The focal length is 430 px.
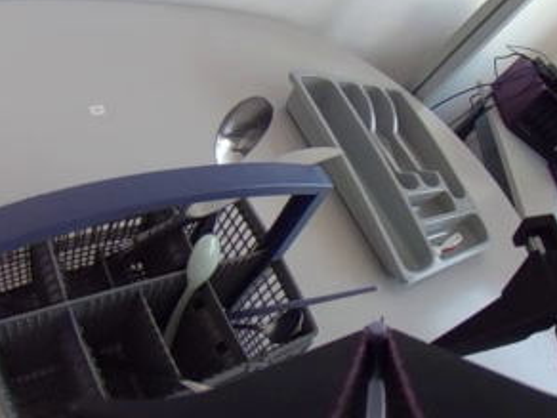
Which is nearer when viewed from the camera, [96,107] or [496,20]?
[96,107]

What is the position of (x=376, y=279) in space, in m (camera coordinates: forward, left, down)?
(0.540, -0.125, 0.091)

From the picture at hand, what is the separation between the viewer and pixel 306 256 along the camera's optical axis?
0.509 m

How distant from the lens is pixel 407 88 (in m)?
1.019

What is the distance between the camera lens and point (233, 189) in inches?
8.22

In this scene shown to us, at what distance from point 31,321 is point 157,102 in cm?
38.0

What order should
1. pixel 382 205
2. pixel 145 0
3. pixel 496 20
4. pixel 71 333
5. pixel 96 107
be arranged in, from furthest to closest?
pixel 496 20
pixel 145 0
pixel 382 205
pixel 96 107
pixel 71 333

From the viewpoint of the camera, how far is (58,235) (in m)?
0.161

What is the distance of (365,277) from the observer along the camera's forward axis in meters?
0.533

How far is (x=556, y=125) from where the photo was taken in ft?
3.935

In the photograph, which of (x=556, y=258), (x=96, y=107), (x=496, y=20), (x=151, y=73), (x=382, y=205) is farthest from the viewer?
(x=496, y=20)

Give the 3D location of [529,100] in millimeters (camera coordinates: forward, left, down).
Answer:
(1166, -772, -357)

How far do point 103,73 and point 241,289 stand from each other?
36.4 centimetres

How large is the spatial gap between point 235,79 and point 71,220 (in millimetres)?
540

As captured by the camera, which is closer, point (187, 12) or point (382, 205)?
point (382, 205)

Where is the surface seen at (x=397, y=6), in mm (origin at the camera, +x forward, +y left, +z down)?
(1032, -293, -544)

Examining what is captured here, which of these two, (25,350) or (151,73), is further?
(151,73)

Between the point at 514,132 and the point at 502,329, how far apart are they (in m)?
1.323

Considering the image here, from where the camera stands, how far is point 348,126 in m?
0.665

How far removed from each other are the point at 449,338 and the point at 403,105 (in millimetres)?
699

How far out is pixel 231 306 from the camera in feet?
1.178

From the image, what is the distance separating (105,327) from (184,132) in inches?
12.17

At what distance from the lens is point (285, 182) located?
0.770 feet
